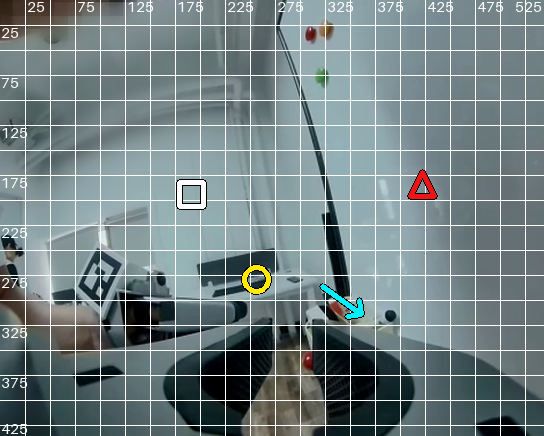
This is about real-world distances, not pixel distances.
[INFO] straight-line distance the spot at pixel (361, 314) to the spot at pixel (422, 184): 0.23 m.
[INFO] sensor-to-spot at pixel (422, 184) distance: 0.13 m.
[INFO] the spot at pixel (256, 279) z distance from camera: 1.63 m.
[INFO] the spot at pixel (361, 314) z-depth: 0.25 m.
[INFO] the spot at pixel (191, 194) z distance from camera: 1.88 m.
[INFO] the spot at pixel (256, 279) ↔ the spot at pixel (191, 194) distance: 1.16 m.
